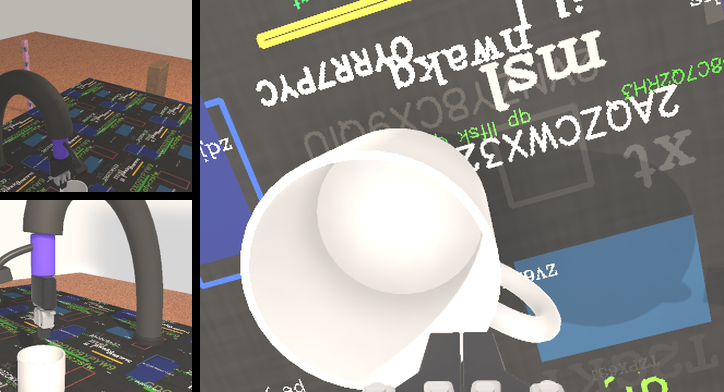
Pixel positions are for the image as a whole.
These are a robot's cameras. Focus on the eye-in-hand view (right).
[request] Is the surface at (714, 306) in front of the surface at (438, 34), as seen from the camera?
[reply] no
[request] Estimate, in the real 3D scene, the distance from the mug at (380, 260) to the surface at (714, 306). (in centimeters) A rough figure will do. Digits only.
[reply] 18
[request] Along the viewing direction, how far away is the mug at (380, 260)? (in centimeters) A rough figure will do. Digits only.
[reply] 23
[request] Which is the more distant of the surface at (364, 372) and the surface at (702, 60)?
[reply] surface at (702, 60)
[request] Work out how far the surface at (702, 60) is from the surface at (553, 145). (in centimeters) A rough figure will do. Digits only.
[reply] 8
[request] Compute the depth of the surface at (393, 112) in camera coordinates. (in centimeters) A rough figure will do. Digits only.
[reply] 21
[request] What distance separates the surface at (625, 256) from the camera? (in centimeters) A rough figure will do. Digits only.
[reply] 23
